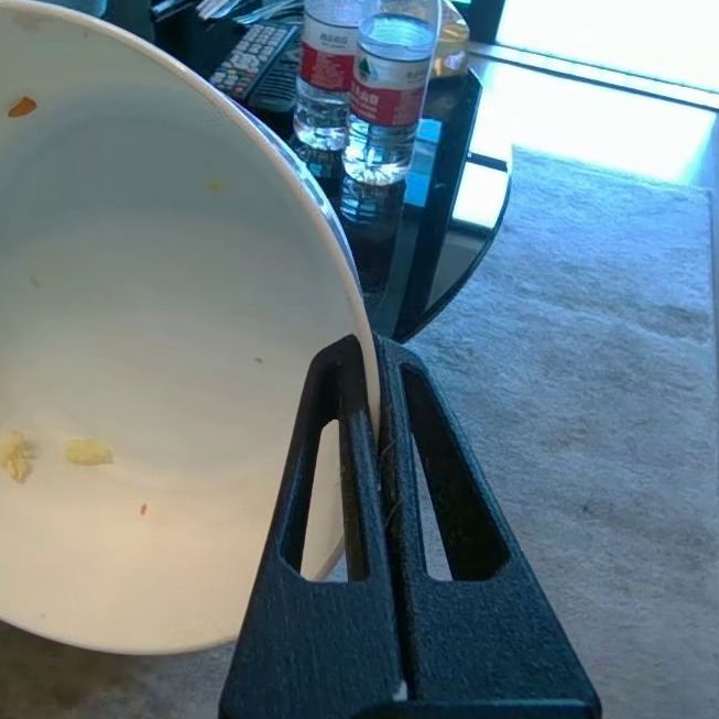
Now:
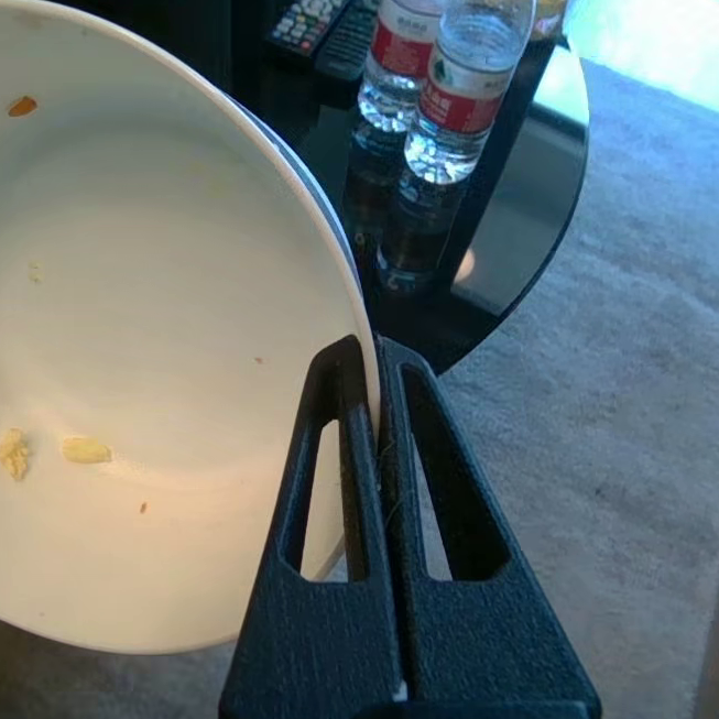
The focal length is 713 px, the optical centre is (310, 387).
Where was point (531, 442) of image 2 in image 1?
[509, 469]
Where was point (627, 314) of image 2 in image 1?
[577, 345]
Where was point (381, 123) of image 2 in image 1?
[318, 144]
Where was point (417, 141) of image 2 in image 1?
[353, 146]
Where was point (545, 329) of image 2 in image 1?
[503, 366]
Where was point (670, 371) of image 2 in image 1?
[629, 391]
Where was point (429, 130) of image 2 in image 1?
[363, 130]
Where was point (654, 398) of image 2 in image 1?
[620, 416]
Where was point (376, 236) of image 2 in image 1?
hidden
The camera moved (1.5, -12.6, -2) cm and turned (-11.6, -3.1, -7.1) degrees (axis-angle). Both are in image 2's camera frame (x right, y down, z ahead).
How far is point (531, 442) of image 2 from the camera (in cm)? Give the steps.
Same point in image 1: (509, 469)
Lens distortion: small
With the camera's turn undone = (509, 469) rotated by (11.6, 3.1, 7.1) degrees = (547, 351)
Disparity in y = 351 - 442 = -91 px
Pixels from centre = 351 - 387 = -36 px
Depth = (focal length · move down - pixels from centre · move ahead) / disparity = (713 · (-12.6) - (-36) · (-2)) / (-91) = (-8983.8 - 72) / (-91) = -9055.8 / (-91) = 99.5 cm
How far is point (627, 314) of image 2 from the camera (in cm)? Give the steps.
Same point in image 1: (577, 345)
Lens distortion: small
With the camera's turn undone = (577, 345) rotated by (11.6, 3.1, 7.1) degrees = (643, 232)
Disparity in y = 232 - 314 = -82 px
Pixels from centre = 232 - 387 = -155 px
Depth = (focal length · move down - pixels from centre · move ahead) / disparity = (713 · (-12.6) - (-155) · (-2)) / (-82) = (-8983.8 - 310) / (-82) = -9293.8 / (-82) = 113.3 cm
